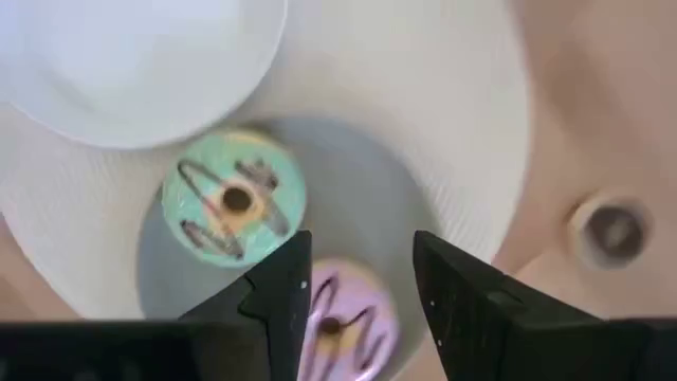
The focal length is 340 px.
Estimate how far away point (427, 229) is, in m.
0.244
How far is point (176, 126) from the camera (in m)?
0.226
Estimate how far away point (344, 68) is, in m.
0.238
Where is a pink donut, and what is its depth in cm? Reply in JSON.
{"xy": [344, 318], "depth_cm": 21.0}
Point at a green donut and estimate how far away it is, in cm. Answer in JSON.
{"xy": [233, 200], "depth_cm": 19.8}
